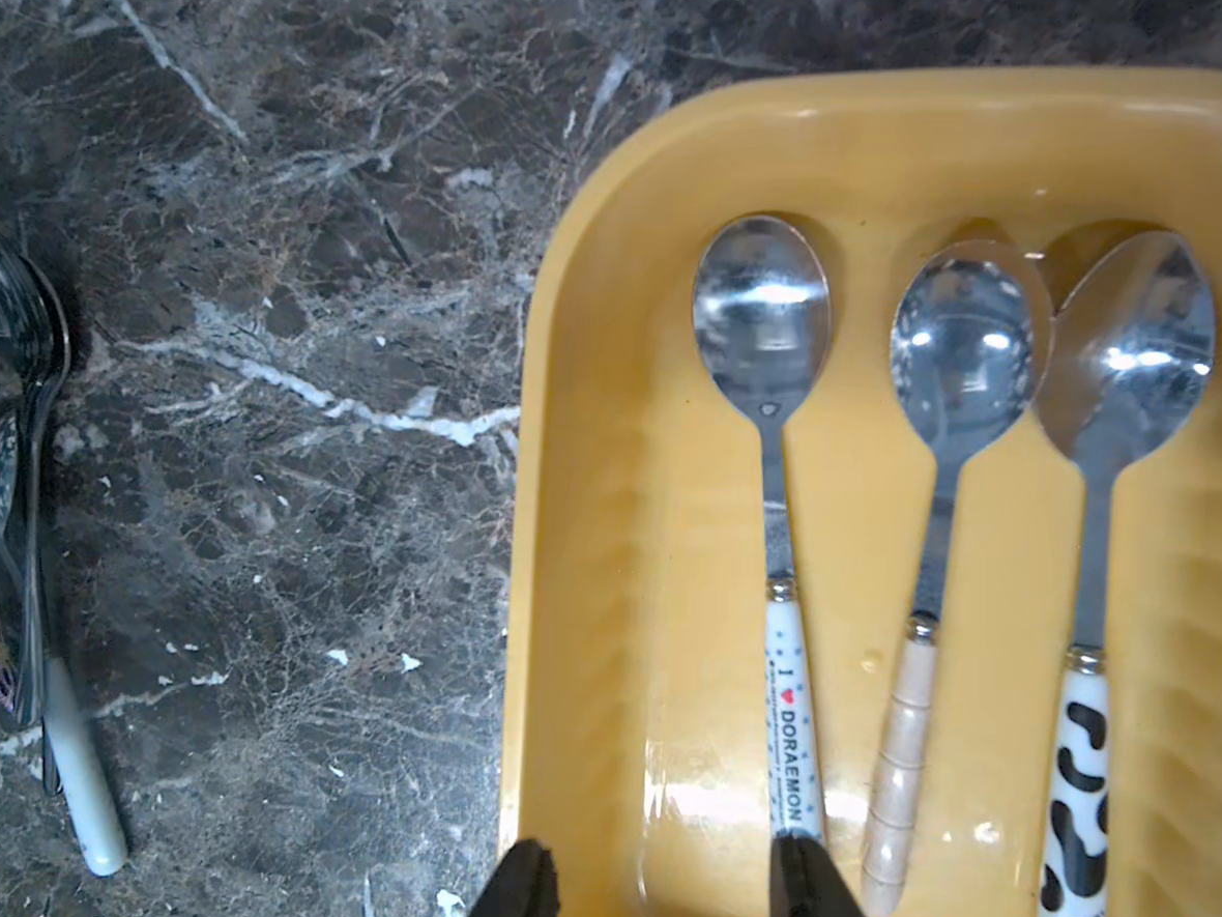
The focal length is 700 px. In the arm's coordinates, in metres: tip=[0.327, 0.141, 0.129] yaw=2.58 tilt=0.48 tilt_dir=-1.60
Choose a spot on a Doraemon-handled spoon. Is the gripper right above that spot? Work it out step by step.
Doraemon-handled spoon: at (791, 722)
Spot straight below the gripper: (758, 628)
Gap right in the picture: about 0.010 m
Gap up in the picture: about -0.022 m
Picture right, in the arm's axes = (cos(yaw), sin(yaw)) = (cos(2.58), sin(2.58)) = (-0.846, 0.533)
Picture up, in the arm's axes = (-sin(yaw), cos(yaw)) = (-0.533, -0.846)
Move = gap right * picture right + gap up * picture up = 0.010 * (-0.846, 0.533) + (-0.022) * (-0.533, -0.846) = (0.003, 0.024) m
Goal = tip + move = (0.327, 0.141) + (0.003, 0.024) = (0.330, 0.165) m
Distance to move = sqrt(0.003^2 + 0.024^2) = 0.024 m
Lined up (within 0.02 m)? 0.024 >= 0.02, so no
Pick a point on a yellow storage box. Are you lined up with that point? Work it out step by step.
Yellow storage box: at (564, 475)
Spot straight below the gripper: (758, 628)
Gap right in the picture: about -0.040 m
Gap up in the picture: about 0.045 m
Picture right, in the arm's axes = (cos(yaw), sin(yaw)) = (cos(2.58), sin(2.58)) = (-0.846, 0.533)
Picture up, in the arm's axes = (-sin(yaw), cos(yaw)) = (-0.533, -0.846)
Move = gap right * picture right + gap up * picture up = -0.040 * (-0.846, 0.533) + 0.045 * (-0.533, -0.846) = (0.010, -0.059) m
Goal = tip + move = (0.327, 0.141) + (0.010, -0.059) = (0.337, 0.082) m
Distance to move = sqrt(0.010^2 + (-0.059)^2) = 0.060 m
Lined up (within 0.02 m)? 0.060 >= 0.02, so no
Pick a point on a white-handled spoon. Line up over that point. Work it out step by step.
White-handled spoon: at (87, 796)
Spot straight below the gripper: (758, 628)
Gap right in the picture: about -0.264 m
Gap up in the picture: about -0.083 m
Picture right, in the arm's axes = (cos(yaw), sin(yaw)) = (cos(2.58), sin(2.58)) = (-0.846, 0.533)
Picture up, in the arm's axes = (-sin(yaw), cos(yaw)) = (-0.533, -0.846)
Move = gap right * picture right + gap up * picture up = -0.264 * (-0.846, 0.533) + (-0.083) * (-0.533, -0.846) = (0.268, -0.070) m
Goal = tip + move = (0.327, 0.141) + (0.268, -0.070) = (0.595, 0.071) m
Distance to move = sqrt(0.268^2 + (-0.070)^2) = 0.277 m
Lined up already (within 0.02 m)? 0.277 >= 0.02, so no
